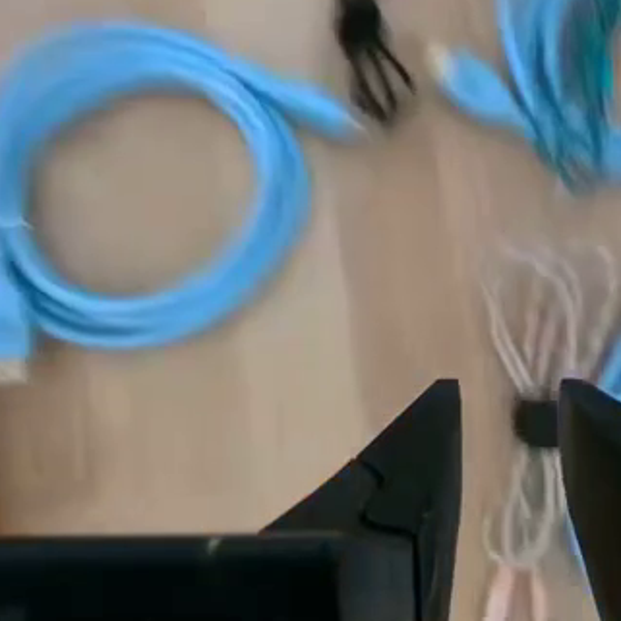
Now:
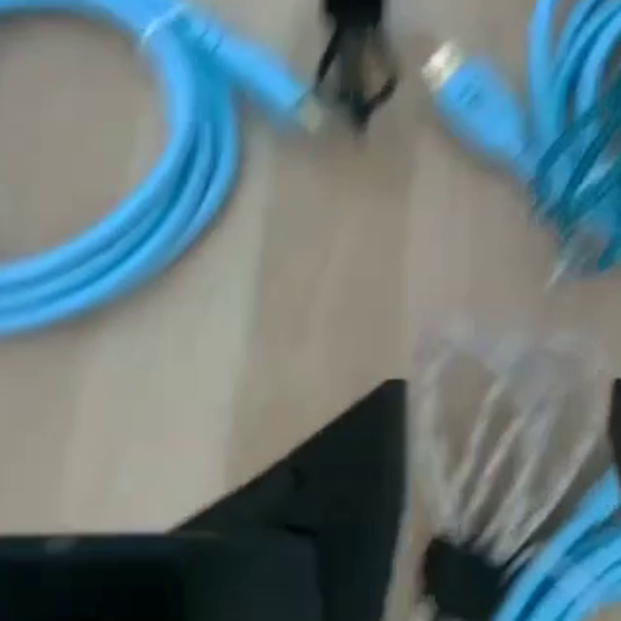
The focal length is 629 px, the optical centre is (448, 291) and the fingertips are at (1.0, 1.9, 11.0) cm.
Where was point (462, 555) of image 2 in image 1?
[539, 404]
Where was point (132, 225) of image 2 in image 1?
[253, 241]
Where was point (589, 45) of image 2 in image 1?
[541, 22]
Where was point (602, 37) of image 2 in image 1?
[550, 15]
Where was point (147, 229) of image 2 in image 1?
[262, 243]
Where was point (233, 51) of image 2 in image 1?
[286, 91]
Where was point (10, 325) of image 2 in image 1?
[185, 331]
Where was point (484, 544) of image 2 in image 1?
[553, 394]
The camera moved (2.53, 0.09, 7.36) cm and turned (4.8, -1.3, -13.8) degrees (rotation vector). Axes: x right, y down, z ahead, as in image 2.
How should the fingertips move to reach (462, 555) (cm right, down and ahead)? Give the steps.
In image 1: (539, 404)
Lens distortion: small
Without the rotation = (539, 404) rotated by (-4.8, 1.3, 13.8) degrees = (519, 480)
Parallax in y = 480 - 555 = -75 px
Pixels from centre = 480 - 291 = 189 px
Depth = (focal length * move down - pixels from centre * move ahead) / parallax = (629 * 0.09 - 189 * 7.36) / (-75) = (56.61 - 1391.04) / (-75) = -1334.43 / (-75) = 17.8 cm
Right of the camera = (x - centre x) * depth / focal length = (462 - 448) * 17.8 / 629 = 0.4 cm
Down from the camera = (y - centre y) * depth / focal length = (555 - 291) * 17.8 / 629 = 7.5 cm
From the fingertips = (right, down, depth) - fingertips = (0.4, 7.5, 17.8) - (1.0, 1.9, 11.0) = (-0.6, 5.6, 6.8) cm
Would the fingertips close on that exact spot? no
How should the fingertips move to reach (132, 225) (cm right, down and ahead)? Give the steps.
In image 1: (253, 241)
Lens distortion: small
Without the rotation = (253, 241) rotated by (-4.8, 1.3, 13.8) degrees = (281, 251)
Parallax in x = 281 - 132 = 149 px
Pixels from centre = 281 - 448 = -167 px
Depth = (focal length * move right - pixels from centre * move ahead) / parallax = (629 * 2.53 - (-167) * 7.36) / 149 = (1591.37 - (-1229.12)) / 149 = 2820.49 / 149 = 18.9 cm
Right of the camera = (x - centre x) * depth / focal length = (132 - 448) * 18.9 / 629 = -9.5 cm
Down from the camera = (y - centre y) * depth / focal length = (225 - 291) * 18.9 / 629 = -2.0 cm
From the fingertips = (right, down, depth) - fingertips = (-9.5, -2.0, 18.9) - (1.0, 1.9, 11.0) = (-10.5, -3.9, 7.9) cm
Would the fingertips close on that exact spot? no
